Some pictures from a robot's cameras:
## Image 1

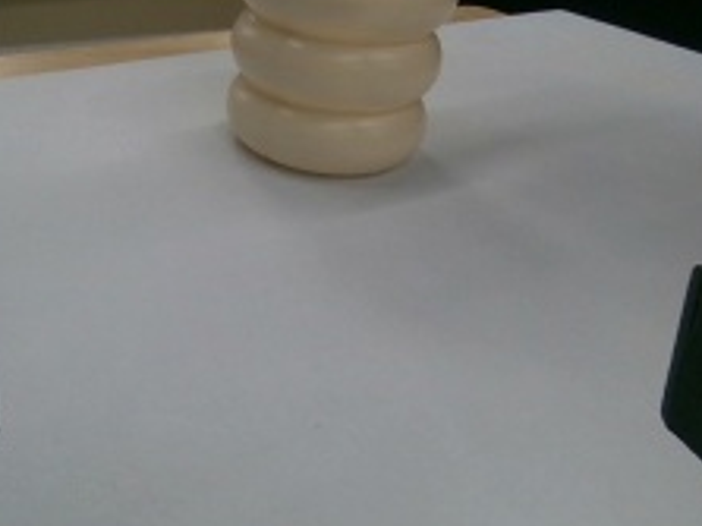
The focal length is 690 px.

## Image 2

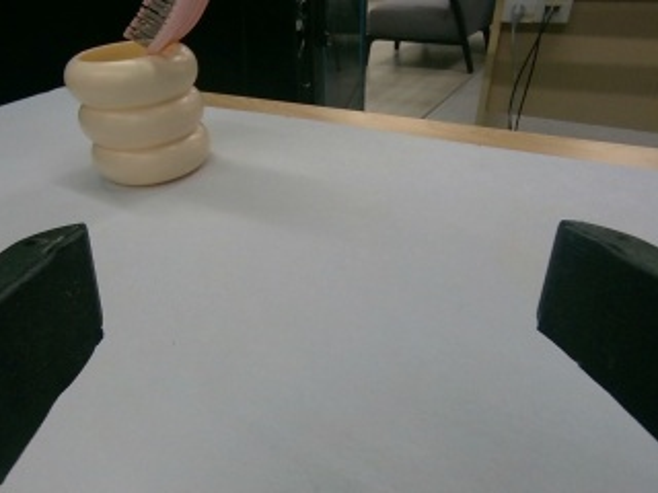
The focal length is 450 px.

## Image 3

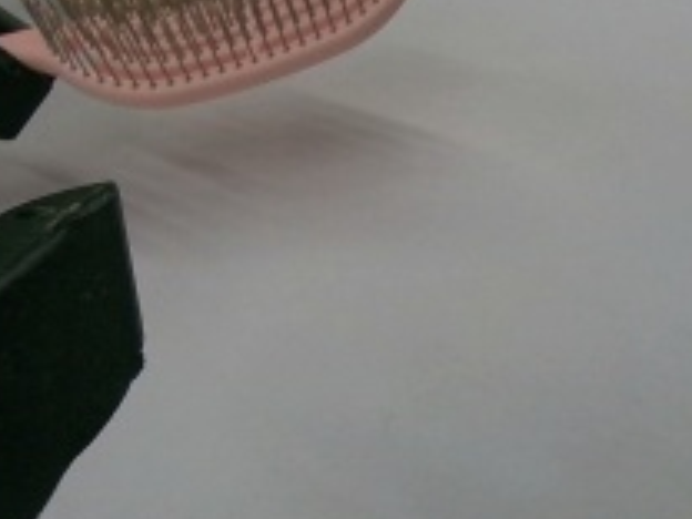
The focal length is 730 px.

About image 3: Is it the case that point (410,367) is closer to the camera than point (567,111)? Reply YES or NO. YES.
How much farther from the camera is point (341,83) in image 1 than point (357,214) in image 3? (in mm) 78
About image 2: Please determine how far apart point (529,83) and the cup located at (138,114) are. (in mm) 1373
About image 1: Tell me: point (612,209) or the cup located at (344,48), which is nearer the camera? cup located at (344,48)
